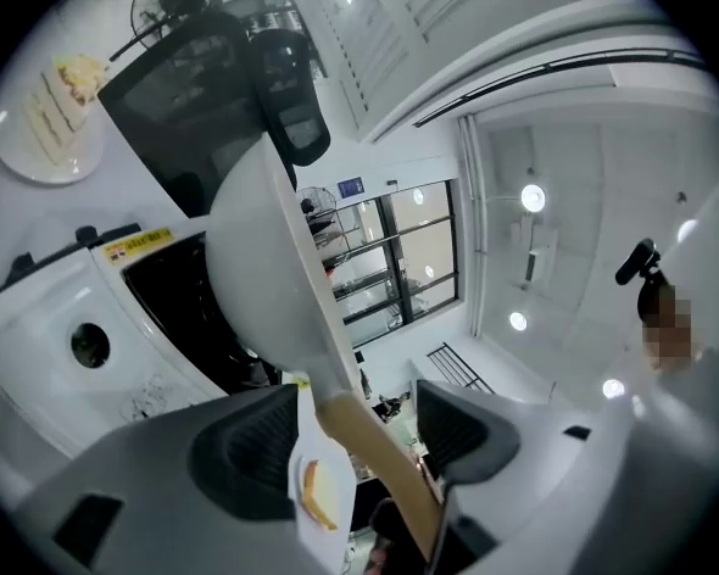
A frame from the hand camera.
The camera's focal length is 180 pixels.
### From where this photo was taken, how far away is the spot at pixel (489, 352)?
4.86 m

### What is the distance between the camera and the spot at pixel (413, 333)?
4.97 m

### 1.9 m — is the spot at pixel (425, 216) closer than that to the camera? (yes/no)
no

### The spot at pixel (393, 346) is less than 9 m from camera, true? (yes/no)
yes

### Depth comparison between the spot at pixel (374, 377) and the spot at pixel (310, 183): which is farther?
the spot at pixel (374, 377)

### In this picture, how far from the camera is the spot at pixel (373, 356)?
4.83 m

